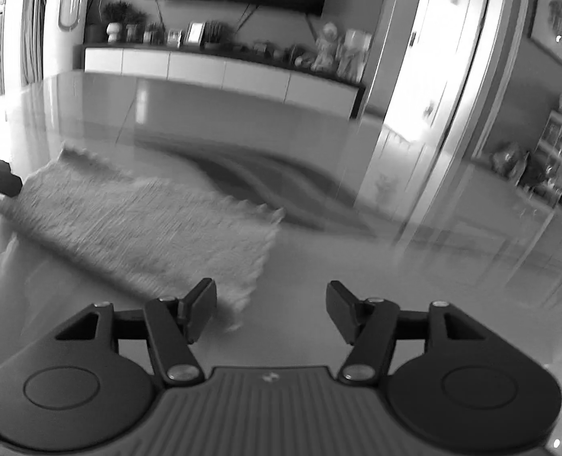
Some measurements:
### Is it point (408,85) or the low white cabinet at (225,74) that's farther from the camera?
Point (408,85)

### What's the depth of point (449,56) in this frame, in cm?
185 cm

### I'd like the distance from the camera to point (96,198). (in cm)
22 cm

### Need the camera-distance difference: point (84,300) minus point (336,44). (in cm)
-139 cm

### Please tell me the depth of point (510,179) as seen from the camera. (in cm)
164 cm

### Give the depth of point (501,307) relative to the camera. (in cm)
24 cm

